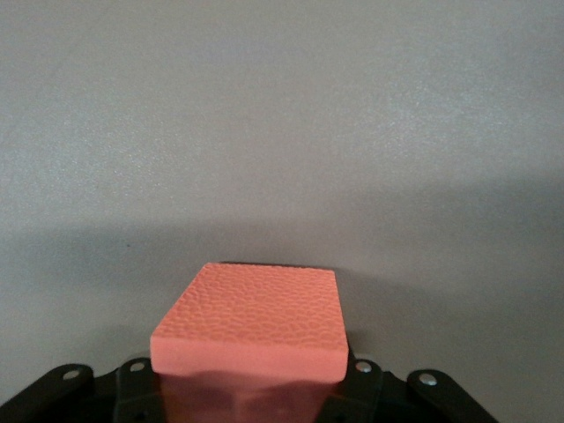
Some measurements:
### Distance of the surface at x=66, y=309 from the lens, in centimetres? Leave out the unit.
17

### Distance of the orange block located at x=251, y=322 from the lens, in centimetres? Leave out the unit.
12

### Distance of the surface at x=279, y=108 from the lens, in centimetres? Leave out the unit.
15

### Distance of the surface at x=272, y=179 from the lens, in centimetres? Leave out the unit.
15

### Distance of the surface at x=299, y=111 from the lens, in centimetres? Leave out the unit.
15

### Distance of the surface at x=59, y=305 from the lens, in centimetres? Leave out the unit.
17

